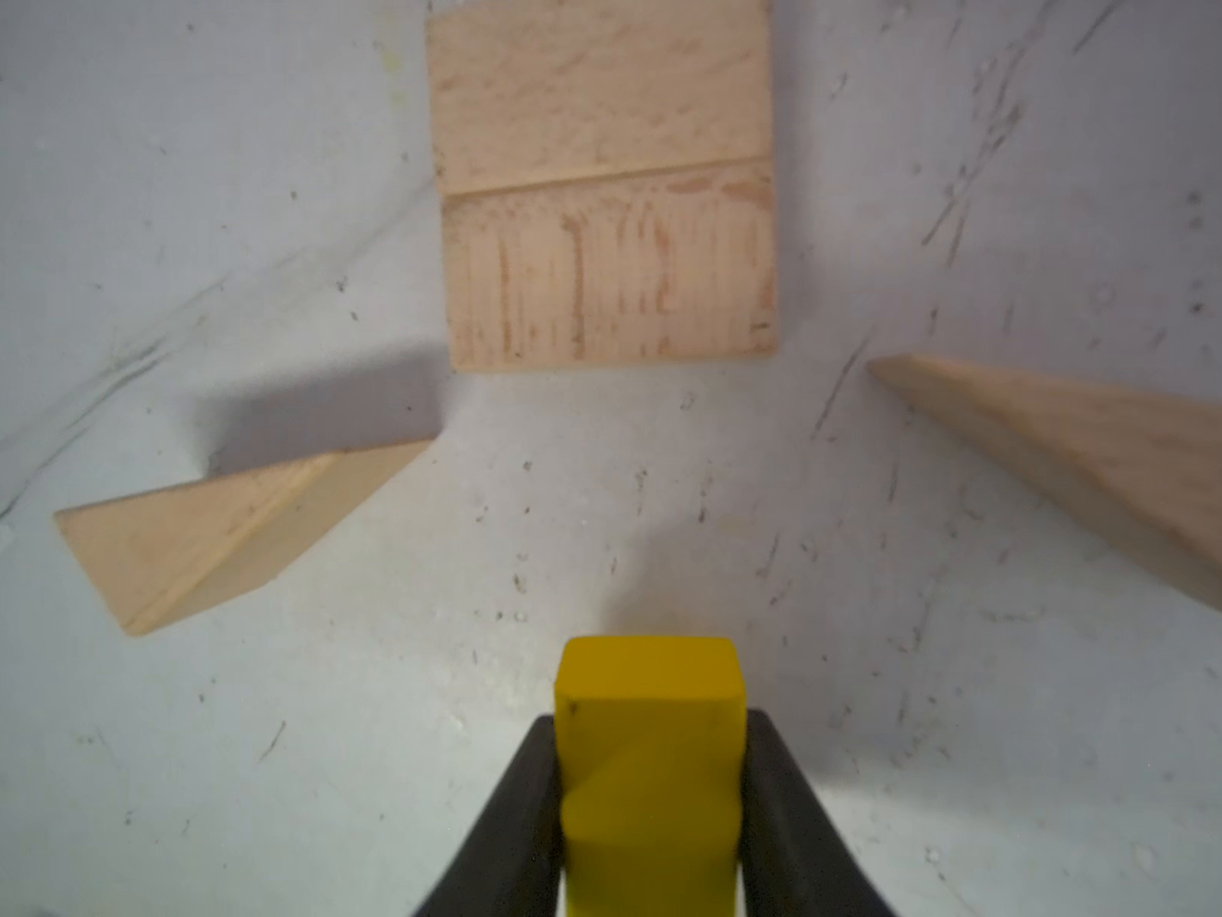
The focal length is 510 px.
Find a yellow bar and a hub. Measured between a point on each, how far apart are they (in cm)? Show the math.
Yellow bar: at (647, 682), depth: about 8.1 cm
Hub: at (608, 190), depth: about 8.9 cm
Gap in the image plane: about 7.6 cm
Depth gap = 8.9 - 8.1 = 0.8 cm
Distance = sqrt(gap in the image plane^2 + depth gap^2) = sqrt(7.6^2 + 0.8^2) = 7.6 cm
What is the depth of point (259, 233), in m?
0.117
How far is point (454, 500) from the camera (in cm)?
11.4
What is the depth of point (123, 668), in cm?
13.7
